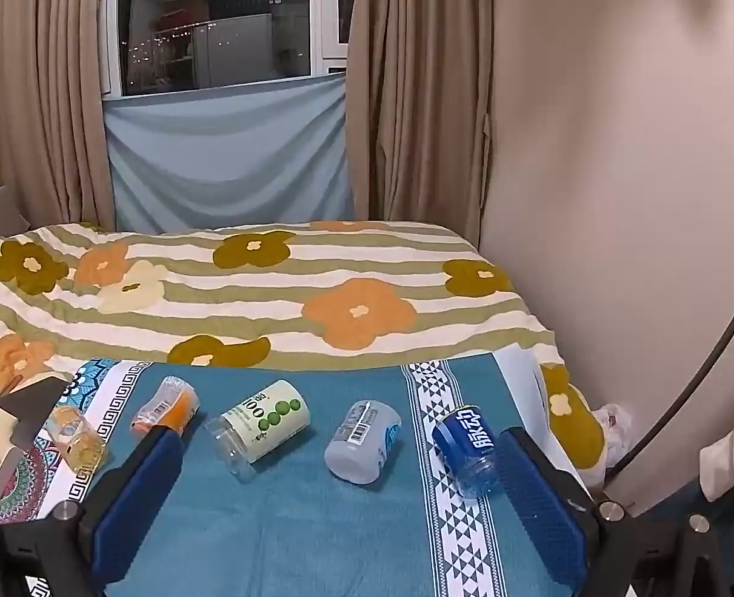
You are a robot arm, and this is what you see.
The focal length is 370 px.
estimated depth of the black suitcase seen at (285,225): not in this picture
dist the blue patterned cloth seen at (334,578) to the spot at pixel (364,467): 0.116 m
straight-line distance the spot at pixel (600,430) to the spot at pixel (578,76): 0.906 m
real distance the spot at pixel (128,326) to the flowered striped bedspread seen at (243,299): 0.337 m
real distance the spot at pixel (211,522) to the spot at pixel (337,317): 0.650 m
